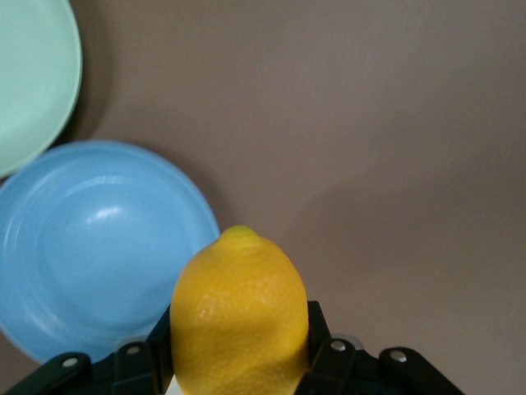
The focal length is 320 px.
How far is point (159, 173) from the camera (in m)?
0.262
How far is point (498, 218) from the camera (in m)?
0.294
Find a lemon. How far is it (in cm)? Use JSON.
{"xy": [240, 316], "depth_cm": 11.1}
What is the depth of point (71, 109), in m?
0.248
